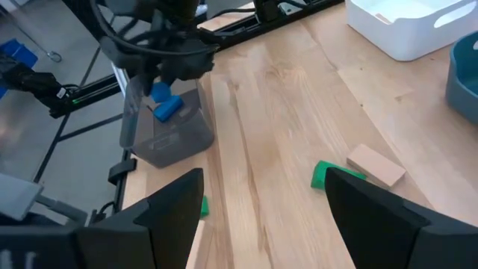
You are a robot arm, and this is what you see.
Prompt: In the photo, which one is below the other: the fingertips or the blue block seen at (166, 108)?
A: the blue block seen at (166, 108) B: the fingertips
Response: B

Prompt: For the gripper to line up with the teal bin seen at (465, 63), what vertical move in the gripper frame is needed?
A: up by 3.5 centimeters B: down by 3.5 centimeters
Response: A

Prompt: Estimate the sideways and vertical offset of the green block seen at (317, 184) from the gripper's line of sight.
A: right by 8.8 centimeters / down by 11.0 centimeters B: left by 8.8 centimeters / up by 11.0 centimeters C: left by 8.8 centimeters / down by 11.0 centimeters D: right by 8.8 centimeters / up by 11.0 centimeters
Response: A

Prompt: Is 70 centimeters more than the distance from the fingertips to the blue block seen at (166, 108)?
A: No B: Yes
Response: B

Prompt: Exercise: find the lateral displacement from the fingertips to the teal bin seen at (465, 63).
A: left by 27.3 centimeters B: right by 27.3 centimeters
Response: B

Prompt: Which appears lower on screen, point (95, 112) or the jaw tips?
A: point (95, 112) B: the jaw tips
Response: B

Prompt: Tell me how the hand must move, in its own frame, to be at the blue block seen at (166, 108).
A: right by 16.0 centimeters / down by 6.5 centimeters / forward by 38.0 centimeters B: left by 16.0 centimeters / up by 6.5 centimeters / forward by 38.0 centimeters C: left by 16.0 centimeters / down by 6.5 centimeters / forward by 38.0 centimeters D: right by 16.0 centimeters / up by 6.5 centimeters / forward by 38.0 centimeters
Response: C

